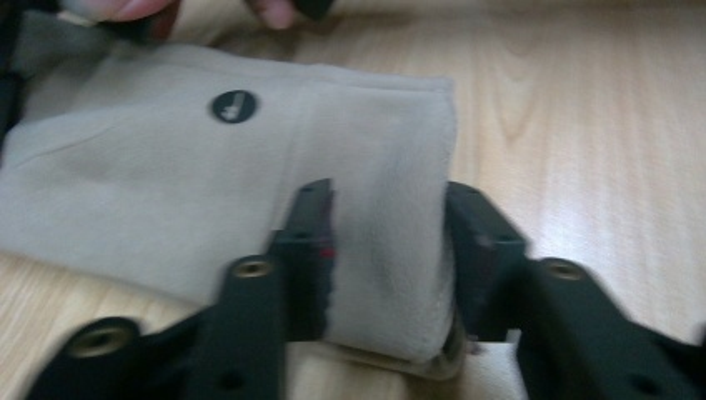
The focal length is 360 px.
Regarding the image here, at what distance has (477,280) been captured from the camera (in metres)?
0.074

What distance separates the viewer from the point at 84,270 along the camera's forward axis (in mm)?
106

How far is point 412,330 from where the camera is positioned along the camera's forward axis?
0.083 metres

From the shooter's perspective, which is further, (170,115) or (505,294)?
(170,115)

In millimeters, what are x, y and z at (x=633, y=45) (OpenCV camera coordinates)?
(116, -64, 148)

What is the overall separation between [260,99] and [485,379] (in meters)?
0.113

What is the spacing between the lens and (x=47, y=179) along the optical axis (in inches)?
4.55

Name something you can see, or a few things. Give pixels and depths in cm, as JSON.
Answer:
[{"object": "small round dark badge", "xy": [233, 104], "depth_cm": 13.0}]

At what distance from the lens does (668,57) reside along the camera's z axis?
0.467 feet

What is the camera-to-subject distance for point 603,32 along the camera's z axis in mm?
154

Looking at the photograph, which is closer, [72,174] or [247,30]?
[72,174]

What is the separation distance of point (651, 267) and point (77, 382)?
13.4cm

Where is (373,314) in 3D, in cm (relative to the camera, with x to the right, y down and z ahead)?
(0.5, 2.7, 8.7)

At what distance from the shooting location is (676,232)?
0.350 ft

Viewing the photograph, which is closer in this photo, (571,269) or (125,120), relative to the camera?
(571,269)

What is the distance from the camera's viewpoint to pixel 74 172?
117mm

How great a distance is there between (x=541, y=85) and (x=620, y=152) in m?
0.039
